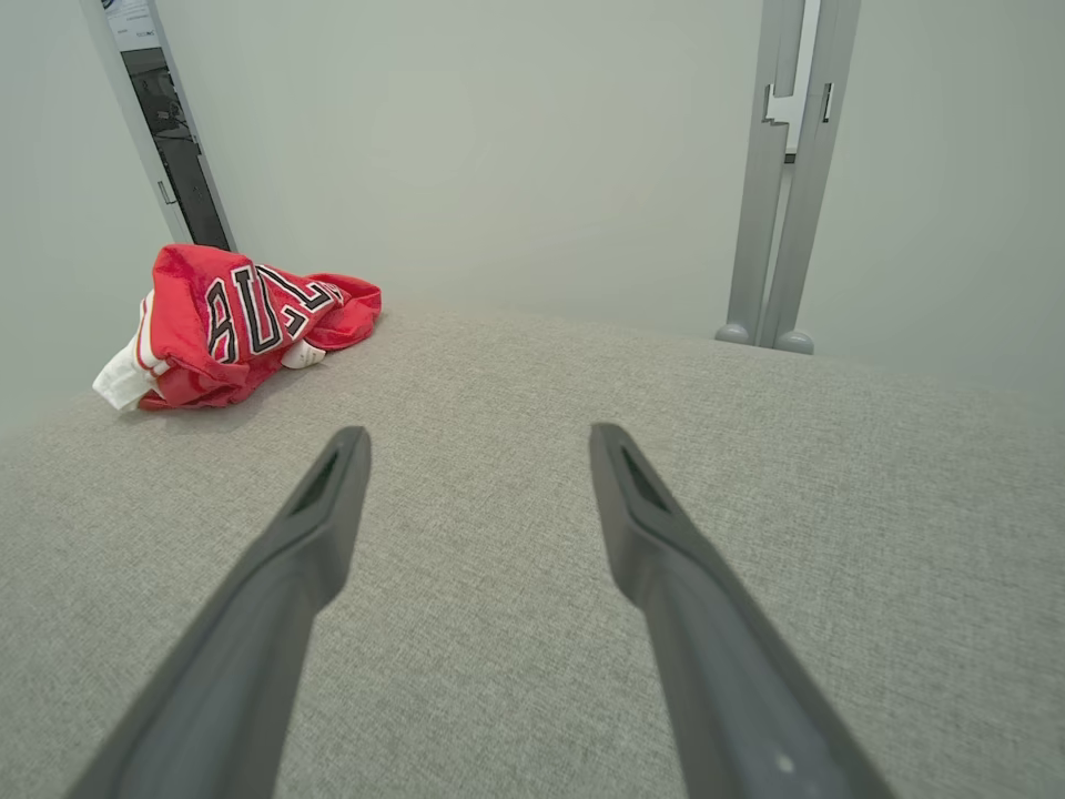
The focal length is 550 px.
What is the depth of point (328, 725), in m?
0.193
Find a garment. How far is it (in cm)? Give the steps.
Location: (237, 323)
Opposite edges: (224, 405), (254, 263)
Apparent size = √((254 - 224)² + (405 - 263)²) = 145 px
Actual size ≈ 10.0 cm
Depth = focal length · actual size / apparent size = 550 · 10.0 / 145 = 37.9 cm
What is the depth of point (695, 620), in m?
0.070
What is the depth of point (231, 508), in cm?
29.5
